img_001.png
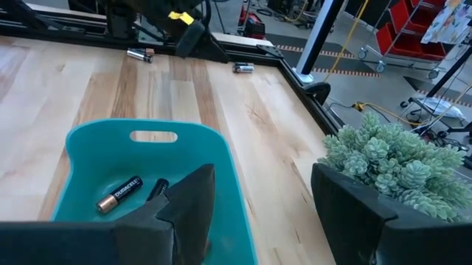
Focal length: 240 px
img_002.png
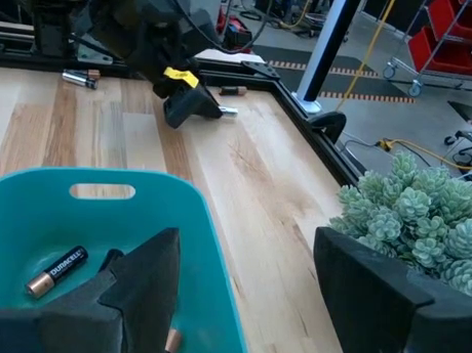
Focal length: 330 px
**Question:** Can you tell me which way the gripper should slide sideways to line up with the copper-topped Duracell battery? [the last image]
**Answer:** left

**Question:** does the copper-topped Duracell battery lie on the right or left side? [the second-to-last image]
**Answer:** left

